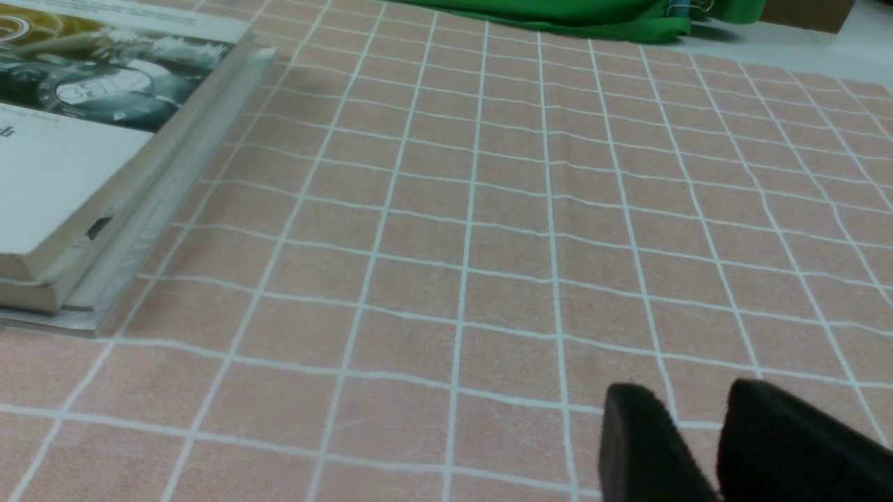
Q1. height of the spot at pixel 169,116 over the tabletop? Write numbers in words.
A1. Three centimetres.

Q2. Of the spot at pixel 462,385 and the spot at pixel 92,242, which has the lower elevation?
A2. The spot at pixel 462,385.

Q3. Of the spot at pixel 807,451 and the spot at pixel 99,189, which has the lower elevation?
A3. The spot at pixel 99,189.

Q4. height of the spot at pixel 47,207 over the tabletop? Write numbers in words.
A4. Three centimetres.

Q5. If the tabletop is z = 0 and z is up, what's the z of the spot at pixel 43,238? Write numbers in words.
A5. Three centimetres.

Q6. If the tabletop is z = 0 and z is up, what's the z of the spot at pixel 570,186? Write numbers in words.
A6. Zero centimetres.

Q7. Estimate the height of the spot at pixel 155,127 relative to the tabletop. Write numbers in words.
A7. Three centimetres.

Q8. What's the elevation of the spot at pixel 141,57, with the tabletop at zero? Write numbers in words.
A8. Four centimetres.

